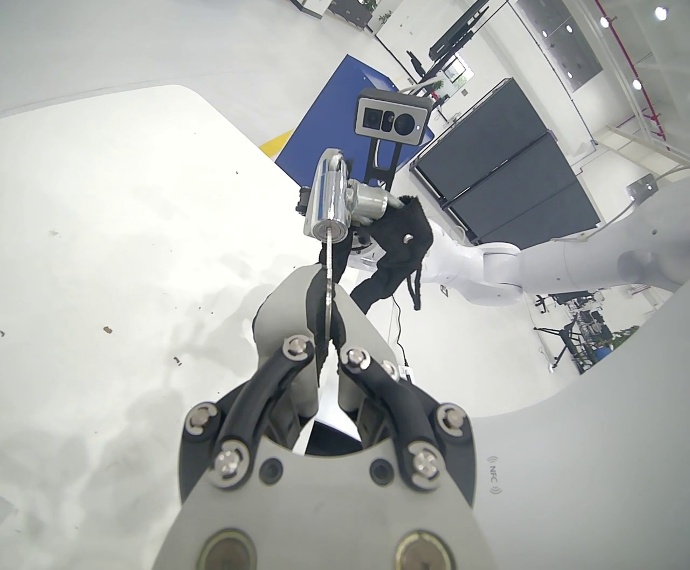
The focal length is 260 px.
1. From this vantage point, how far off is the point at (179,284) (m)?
Roughly 0.353 meters from the viewpoint.
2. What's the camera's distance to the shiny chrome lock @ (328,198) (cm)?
About 14.3 centimeters.
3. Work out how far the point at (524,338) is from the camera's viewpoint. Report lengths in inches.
That's 150.4 inches.
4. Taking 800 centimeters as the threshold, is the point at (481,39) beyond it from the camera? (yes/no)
No
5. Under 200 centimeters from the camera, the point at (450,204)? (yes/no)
No
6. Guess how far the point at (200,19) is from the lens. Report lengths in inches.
Close to 81.6 inches.
